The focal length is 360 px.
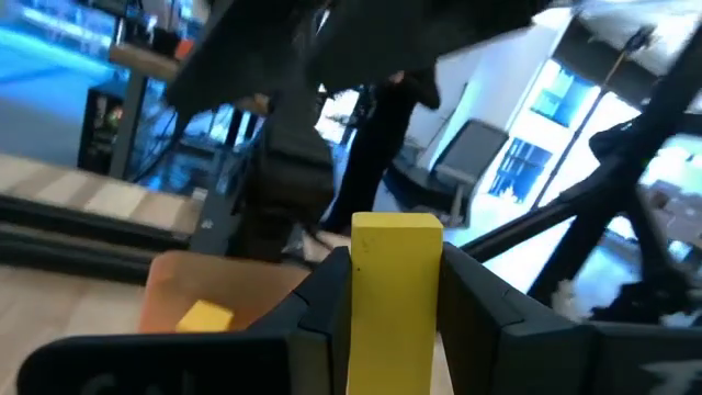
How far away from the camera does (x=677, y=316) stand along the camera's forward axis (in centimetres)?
51.2

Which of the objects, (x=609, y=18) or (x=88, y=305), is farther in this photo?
(x=609, y=18)

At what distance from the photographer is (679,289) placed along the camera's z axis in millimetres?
509

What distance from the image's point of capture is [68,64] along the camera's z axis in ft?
11.27

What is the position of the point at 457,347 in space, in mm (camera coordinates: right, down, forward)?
(22, 32, 77)

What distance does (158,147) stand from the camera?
217.4cm

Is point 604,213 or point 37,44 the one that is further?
point 37,44

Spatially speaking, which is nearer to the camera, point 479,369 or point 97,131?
point 479,369

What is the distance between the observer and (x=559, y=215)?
38.4 cm

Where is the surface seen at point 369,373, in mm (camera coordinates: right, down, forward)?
(4, 49, 101)

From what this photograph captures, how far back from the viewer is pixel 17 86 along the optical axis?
2.67 metres

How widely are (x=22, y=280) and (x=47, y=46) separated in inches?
173.48

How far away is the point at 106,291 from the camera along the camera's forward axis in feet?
0.95

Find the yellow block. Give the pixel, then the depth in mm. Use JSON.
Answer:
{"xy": [396, 288], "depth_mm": 96}

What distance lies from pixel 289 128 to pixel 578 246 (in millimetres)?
356

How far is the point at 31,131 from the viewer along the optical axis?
6.949ft

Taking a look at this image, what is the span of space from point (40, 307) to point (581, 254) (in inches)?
20.51

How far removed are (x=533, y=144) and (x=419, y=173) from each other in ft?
7.87
